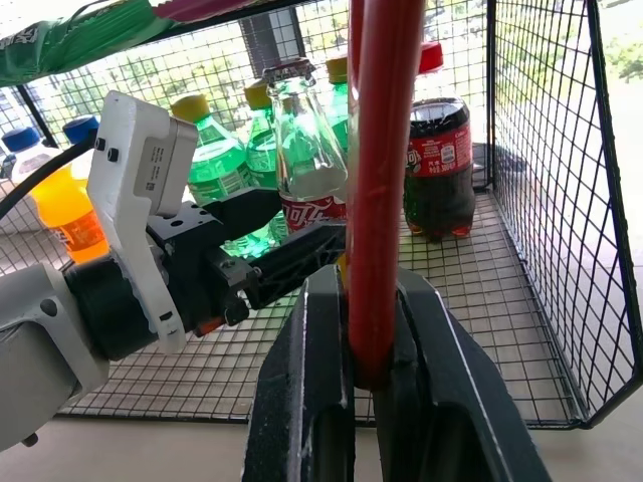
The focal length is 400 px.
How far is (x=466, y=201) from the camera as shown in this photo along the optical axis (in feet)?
0.99

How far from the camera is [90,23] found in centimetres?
17.2

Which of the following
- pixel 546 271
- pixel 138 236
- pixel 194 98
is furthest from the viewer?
pixel 194 98

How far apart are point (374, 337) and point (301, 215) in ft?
0.55

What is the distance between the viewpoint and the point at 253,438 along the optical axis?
0.06m

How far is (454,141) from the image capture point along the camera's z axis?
0.914 ft

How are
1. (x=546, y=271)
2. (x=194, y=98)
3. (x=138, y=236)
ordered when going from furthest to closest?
(x=194, y=98)
(x=546, y=271)
(x=138, y=236)

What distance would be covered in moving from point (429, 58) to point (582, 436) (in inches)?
9.32

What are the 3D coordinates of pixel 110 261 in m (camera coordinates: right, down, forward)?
(-0.091, 0.010, 0.173)

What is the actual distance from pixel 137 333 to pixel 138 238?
0.147 feet

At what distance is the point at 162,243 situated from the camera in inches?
6.75

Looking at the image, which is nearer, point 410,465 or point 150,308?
point 410,465

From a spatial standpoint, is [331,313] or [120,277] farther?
[120,277]

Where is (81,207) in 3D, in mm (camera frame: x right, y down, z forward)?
(-225, -31, 379)

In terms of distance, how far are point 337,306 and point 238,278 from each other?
10.5 centimetres

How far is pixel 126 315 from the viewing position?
0.17 m

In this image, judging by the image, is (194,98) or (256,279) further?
(194,98)

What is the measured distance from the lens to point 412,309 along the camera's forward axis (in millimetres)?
73

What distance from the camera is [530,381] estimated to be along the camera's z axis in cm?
20.1

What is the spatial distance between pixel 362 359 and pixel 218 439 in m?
0.19

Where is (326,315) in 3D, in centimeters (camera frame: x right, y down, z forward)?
(0.2, 1.4, 7.1)

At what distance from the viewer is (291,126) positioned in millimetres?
227

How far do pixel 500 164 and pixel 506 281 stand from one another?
121 mm
